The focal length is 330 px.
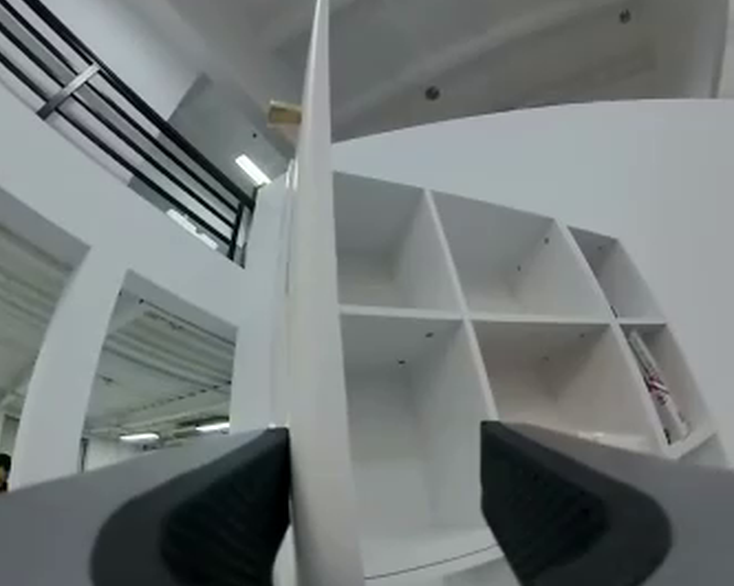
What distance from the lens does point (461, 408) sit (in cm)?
49.7

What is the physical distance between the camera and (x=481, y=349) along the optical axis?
632mm

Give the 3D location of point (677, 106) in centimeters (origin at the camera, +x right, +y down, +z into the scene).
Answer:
(153.8, -91.0, 112.1)

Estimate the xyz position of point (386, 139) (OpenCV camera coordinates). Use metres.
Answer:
(0.129, -1.042, 2.123)

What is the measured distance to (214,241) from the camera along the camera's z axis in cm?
244.3

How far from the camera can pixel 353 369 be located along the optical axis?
2.080 feet

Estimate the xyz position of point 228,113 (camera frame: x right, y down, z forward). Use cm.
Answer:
(-172.5, -217.8, 361.3)

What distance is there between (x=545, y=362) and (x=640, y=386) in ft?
0.81

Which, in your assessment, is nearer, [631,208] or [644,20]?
[631,208]

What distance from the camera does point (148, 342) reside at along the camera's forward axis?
2.49 meters

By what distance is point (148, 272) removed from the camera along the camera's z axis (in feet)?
5.11

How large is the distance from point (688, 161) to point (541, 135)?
2.335ft

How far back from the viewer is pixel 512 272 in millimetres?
942

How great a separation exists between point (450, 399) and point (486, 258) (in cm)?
48.5

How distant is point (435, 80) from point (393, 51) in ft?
2.31

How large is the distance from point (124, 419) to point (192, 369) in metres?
2.89

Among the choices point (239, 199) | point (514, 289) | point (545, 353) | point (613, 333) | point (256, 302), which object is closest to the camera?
point (613, 333)

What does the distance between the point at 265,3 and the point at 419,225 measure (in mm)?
4223

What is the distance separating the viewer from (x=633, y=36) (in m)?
3.12

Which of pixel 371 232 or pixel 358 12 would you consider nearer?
pixel 371 232

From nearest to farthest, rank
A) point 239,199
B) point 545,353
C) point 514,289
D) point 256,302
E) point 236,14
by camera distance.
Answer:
1. point 545,353
2. point 514,289
3. point 256,302
4. point 239,199
5. point 236,14

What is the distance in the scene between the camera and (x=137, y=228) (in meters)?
1.54
